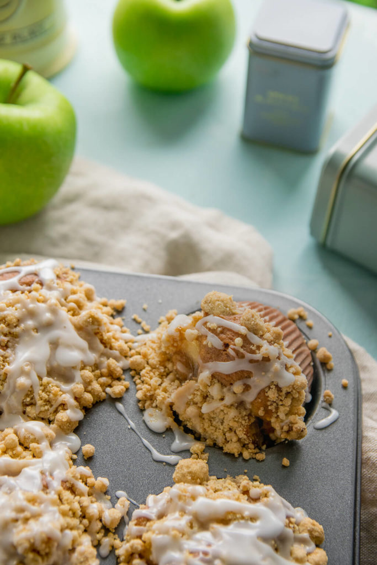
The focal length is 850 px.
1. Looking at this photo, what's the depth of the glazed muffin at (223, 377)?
~34.4 cm
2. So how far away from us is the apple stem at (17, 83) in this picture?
~43.1 cm
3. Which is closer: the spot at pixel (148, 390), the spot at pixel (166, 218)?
The spot at pixel (148, 390)
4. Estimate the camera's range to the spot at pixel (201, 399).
~34.9 cm
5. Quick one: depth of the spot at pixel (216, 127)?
~52.7 cm
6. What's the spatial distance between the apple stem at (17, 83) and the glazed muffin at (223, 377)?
~19.2 cm
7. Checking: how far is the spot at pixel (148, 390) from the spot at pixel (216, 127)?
~22.1 cm
